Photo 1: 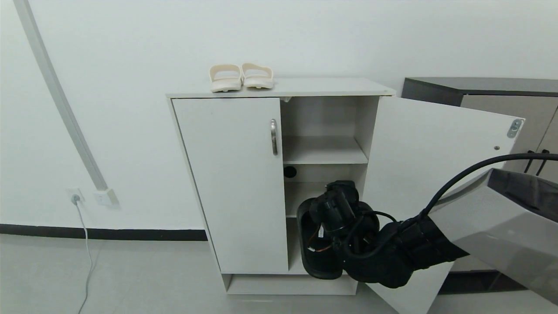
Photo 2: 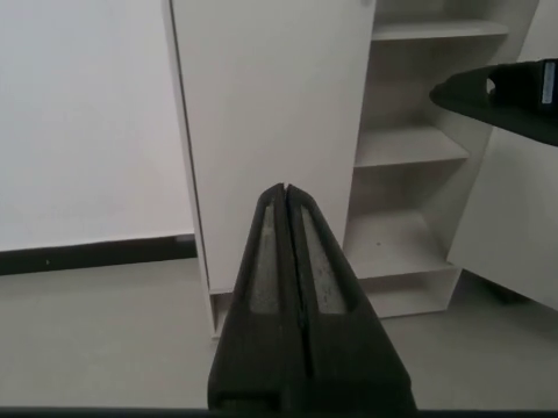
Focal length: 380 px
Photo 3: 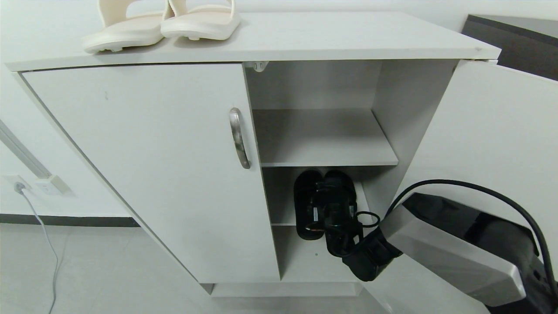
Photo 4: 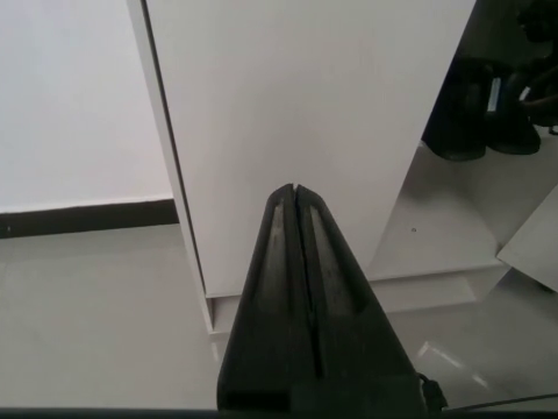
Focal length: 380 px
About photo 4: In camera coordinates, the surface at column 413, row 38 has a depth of 271 millimetres.
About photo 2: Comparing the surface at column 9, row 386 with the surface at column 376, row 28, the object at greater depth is the surface at column 9, row 386.
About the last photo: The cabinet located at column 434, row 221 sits 601 millimetres from the camera.
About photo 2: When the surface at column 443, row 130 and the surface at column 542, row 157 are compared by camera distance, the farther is the surface at column 443, row 130.
